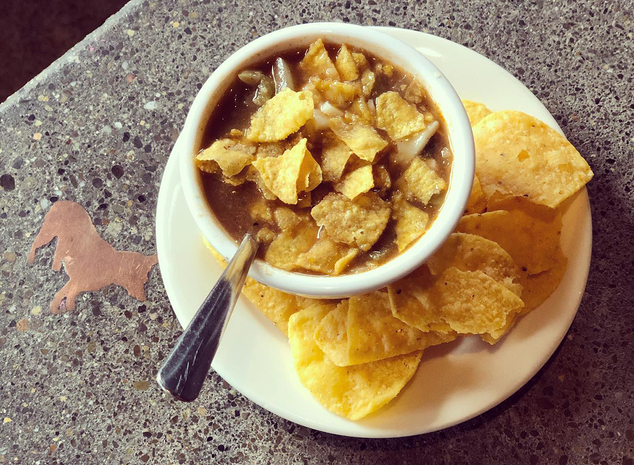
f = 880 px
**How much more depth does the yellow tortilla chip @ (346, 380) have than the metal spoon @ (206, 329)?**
About 5.2 cm.

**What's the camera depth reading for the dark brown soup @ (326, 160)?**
About 35.1 cm.

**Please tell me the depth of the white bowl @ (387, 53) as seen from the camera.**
About 36.6 cm.

